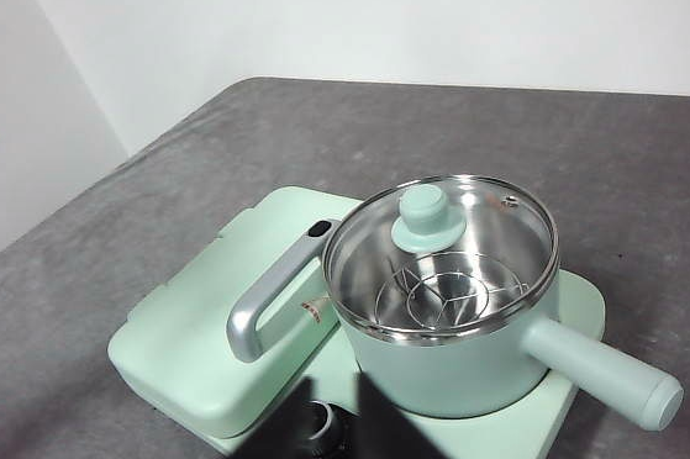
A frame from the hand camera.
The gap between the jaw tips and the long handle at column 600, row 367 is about 23.6 centimeters.
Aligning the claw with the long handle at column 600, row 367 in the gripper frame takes 14.6 centimeters to the right and 9.3 centimeters down.
